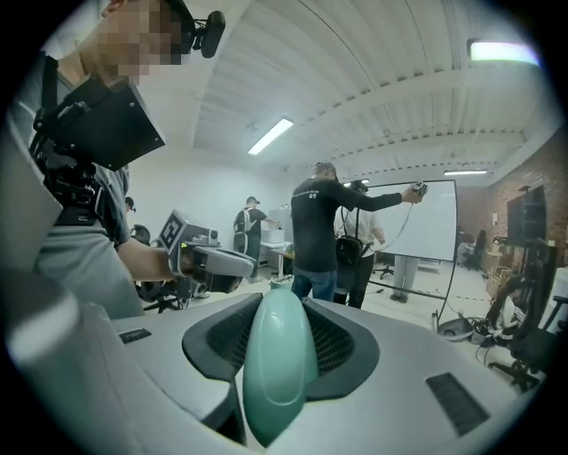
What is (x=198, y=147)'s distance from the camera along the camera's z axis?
3355 mm

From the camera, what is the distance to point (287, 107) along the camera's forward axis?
7.350 feet

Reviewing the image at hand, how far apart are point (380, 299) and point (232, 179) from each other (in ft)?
16.527

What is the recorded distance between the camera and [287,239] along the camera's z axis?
170.82 inches

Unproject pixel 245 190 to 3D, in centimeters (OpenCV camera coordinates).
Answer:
(-117.3, -115.0, 431.7)

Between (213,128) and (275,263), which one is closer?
(213,128)

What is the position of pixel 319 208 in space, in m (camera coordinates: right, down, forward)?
(0.335, -0.149, 1.154)

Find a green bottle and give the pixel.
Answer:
(276, 363)

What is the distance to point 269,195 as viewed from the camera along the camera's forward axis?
4.851 m

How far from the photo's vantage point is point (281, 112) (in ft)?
7.861

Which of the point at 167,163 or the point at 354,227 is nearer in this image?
the point at 354,227

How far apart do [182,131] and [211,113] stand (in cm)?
114.7

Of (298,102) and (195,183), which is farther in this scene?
(195,183)

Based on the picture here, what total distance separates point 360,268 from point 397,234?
109.0 centimetres

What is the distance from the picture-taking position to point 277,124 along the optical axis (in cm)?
215.0

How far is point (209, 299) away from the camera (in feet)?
7.738

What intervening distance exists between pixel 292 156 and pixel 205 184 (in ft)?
10.004

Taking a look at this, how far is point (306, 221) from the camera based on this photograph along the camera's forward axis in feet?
3.995
